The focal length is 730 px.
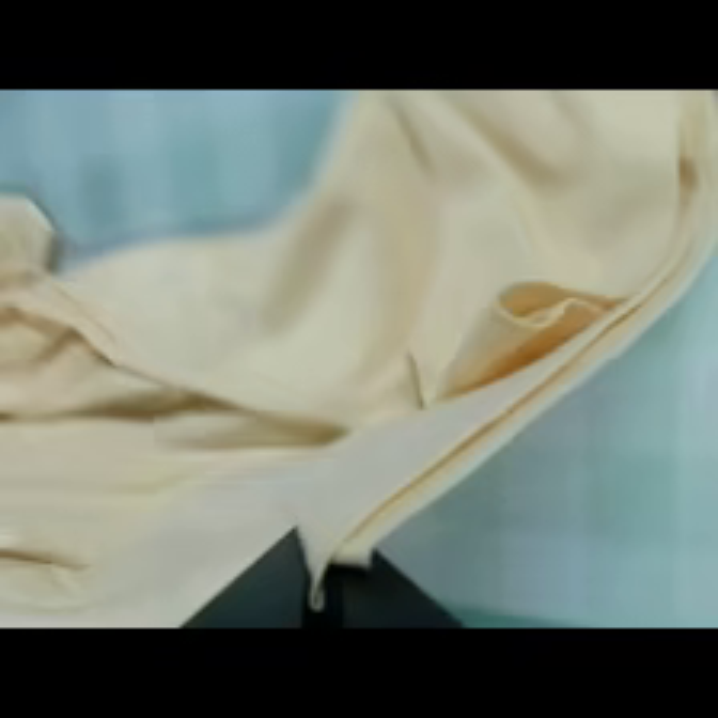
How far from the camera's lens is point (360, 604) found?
0.143 meters

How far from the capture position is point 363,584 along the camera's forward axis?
15.1 centimetres

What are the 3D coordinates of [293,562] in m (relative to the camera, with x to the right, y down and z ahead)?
(-0.004, 0.037, 0.164)

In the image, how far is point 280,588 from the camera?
149mm

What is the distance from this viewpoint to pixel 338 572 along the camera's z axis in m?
0.163

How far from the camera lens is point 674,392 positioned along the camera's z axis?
1.035 feet

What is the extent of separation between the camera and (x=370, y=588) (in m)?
0.149

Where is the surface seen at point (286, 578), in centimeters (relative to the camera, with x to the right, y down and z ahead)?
(-0.5, 3.8, 15.4)

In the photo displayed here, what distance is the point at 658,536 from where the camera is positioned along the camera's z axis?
1.054 feet

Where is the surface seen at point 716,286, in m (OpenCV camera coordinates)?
(0.167, -0.046, 0.304)

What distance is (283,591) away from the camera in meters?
0.148

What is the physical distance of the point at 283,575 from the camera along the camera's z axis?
156mm
